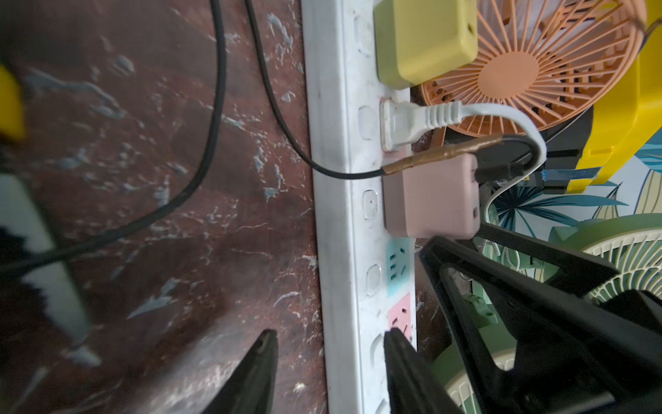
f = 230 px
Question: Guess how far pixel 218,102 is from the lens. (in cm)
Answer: 9.9

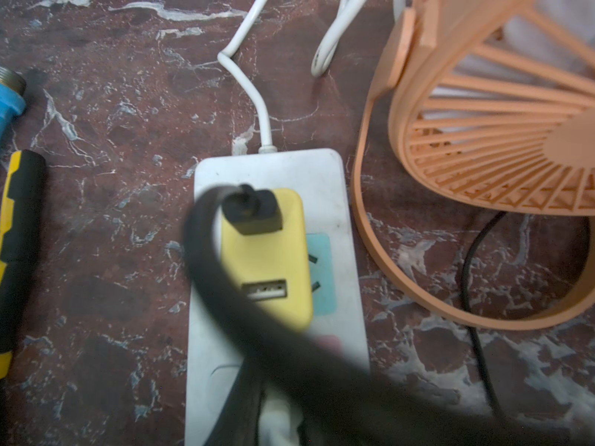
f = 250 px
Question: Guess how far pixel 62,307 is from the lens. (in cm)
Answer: 13.7

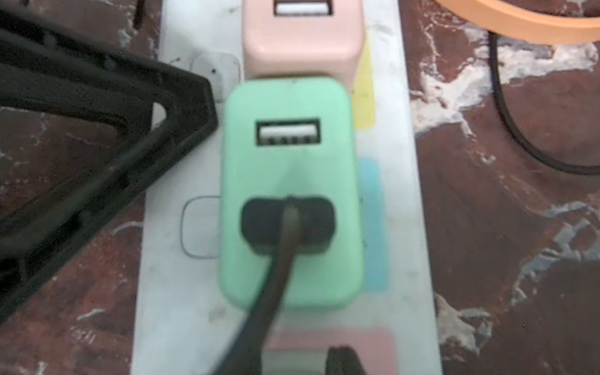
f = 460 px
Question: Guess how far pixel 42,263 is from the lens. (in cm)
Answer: 9.0

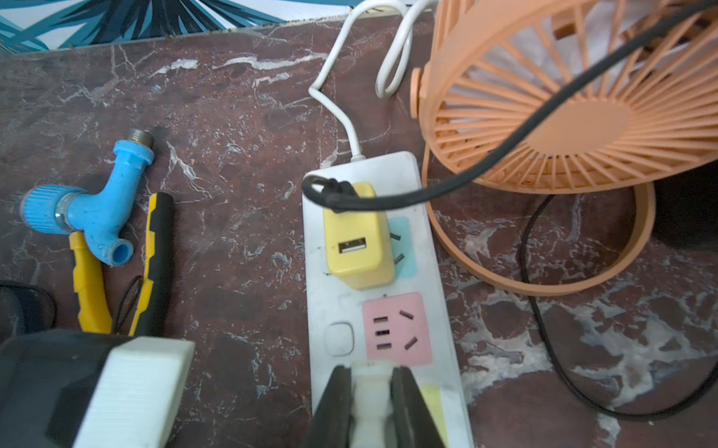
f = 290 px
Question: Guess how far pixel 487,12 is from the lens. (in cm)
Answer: 9.1

